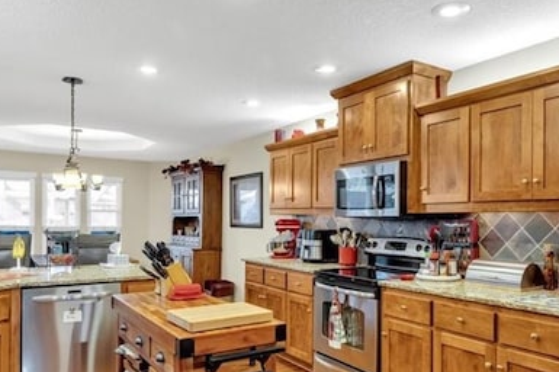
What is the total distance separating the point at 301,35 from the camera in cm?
290

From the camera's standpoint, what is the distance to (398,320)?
2856 mm

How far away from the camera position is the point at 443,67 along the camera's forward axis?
339 centimetres

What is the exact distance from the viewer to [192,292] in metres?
2.32

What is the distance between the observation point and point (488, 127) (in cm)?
280

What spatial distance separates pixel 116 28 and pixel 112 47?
34 cm

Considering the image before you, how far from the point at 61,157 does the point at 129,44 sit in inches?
231

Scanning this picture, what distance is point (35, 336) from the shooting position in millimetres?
3090

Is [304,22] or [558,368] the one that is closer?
[558,368]

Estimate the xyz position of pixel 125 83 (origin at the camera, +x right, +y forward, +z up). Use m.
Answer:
(-1.26, 4.00, 0.84)

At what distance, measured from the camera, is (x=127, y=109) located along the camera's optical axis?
492 cm

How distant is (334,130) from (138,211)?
5.79 m

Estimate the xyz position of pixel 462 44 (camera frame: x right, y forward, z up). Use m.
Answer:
(1.18, 2.95, 0.91)

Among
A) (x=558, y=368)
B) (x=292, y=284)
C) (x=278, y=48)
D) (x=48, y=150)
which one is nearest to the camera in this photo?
(x=558, y=368)

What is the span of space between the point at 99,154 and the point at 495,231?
703cm

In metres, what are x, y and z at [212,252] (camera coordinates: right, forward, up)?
(-0.96, 6.74, -0.98)

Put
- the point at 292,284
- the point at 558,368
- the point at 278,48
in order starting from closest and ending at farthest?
the point at 558,368
the point at 278,48
the point at 292,284

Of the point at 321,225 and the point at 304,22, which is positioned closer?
the point at 304,22

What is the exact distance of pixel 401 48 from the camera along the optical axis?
306 centimetres

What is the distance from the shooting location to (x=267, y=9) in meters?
2.56

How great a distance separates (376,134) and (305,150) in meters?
1.18

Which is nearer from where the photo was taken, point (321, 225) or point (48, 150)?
point (321, 225)

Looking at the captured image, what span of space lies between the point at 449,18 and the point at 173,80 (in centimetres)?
222
